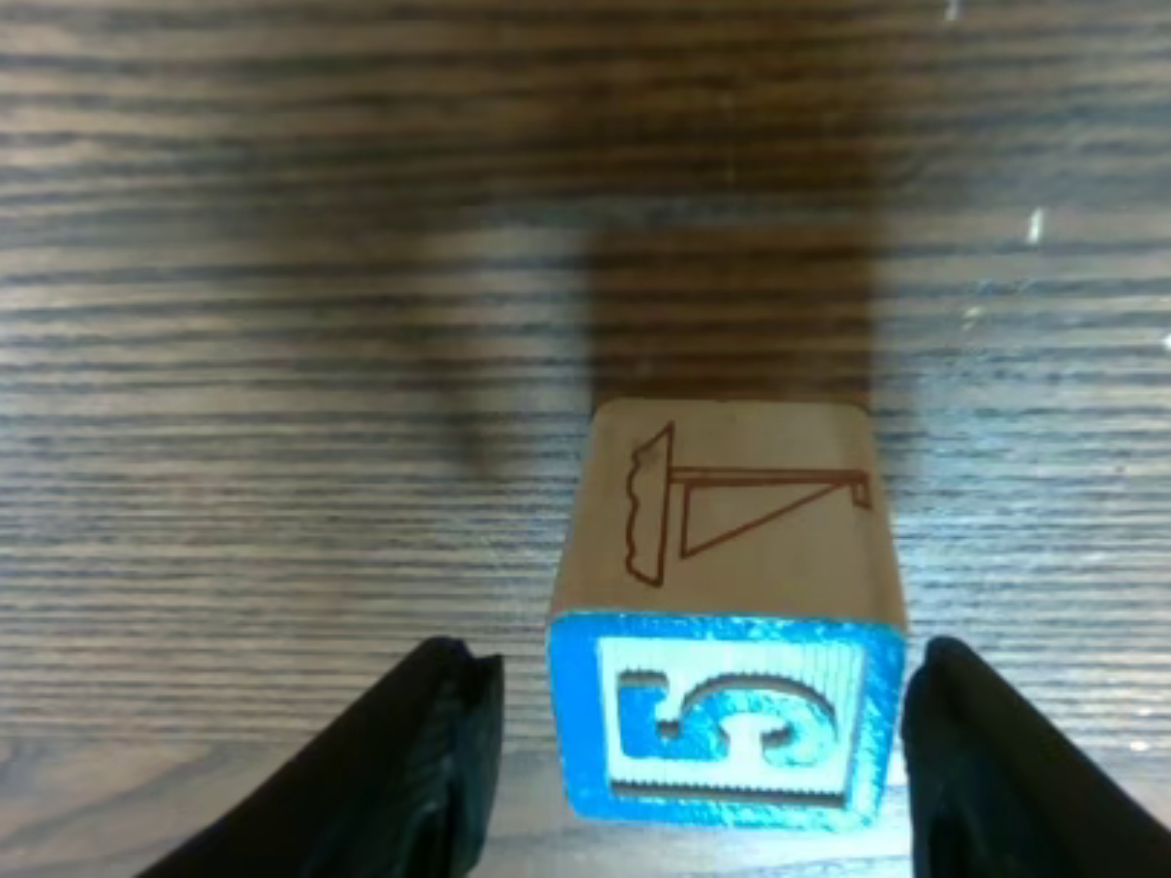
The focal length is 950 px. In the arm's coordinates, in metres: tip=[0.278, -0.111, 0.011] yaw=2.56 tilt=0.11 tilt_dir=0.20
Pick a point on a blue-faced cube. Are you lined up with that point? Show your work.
Blue-faced cube: at (728, 607)
Spot straight below the gripper: (661, 691)
Gap right in the picture ~ 0.006 m
Gap up in the picture ~ 0.020 m
Picture right, in the arm's axes = (cos(yaw), sin(yaw)) = (cos(2.56), sin(2.56)) = (-0.836, 0.549)
Picture up, in the arm's axes = (-sin(yaw), cos(yaw)) = (-0.549, -0.836)
Move = gap right * picture right + gap up * picture up = 0.006 * (-0.836, 0.549) + 0.020 * (-0.549, -0.836) = (-0.016, -0.013) m
Target = tip + move = (0.278, -0.111) + (-0.016, -0.013) = (0.262, -0.124) m
Length of the move = sqrt((-0.016)**2 + (-0.013)**2) = 0.021 m
Lined up (within 0.02 m)? 0.021 >= 0.02, so no
